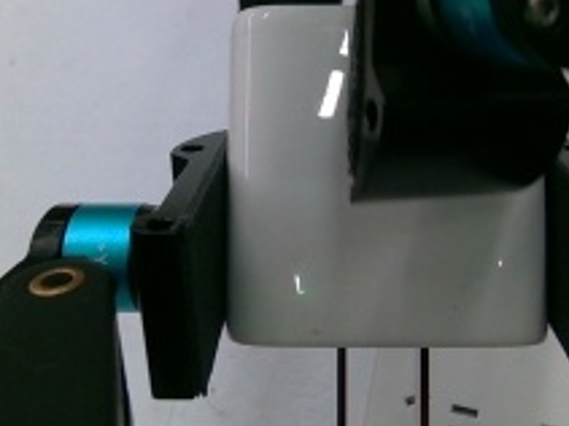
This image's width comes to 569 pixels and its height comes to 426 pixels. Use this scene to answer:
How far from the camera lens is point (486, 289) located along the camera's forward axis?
3.30 inches

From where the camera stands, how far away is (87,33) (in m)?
0.315

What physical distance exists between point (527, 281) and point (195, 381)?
4.9cm

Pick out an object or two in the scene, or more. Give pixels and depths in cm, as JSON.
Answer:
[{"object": "white charger block", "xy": [295, 130], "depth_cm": 8.3}]

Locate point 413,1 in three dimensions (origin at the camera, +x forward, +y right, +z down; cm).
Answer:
(7.0, 1.6, -2.6)

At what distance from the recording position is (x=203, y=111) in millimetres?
274

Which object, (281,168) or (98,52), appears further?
(98,52)

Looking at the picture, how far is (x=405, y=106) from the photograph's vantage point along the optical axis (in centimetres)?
7.0

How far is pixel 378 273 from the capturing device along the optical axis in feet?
0.274

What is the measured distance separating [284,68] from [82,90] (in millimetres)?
246

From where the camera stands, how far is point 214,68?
0.920ft

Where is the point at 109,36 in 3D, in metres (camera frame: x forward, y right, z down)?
(0.310, -0.092, -0.093)

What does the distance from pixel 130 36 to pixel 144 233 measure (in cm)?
26.2

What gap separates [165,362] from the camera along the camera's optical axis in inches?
3.10

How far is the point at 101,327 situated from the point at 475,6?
53 millimetres

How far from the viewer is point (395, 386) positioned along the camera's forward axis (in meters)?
0.185

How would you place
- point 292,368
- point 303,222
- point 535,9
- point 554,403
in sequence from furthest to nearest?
point 292,368 > point 554,403 > point 303,222 > point 535,9

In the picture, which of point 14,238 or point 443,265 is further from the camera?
point 14,238
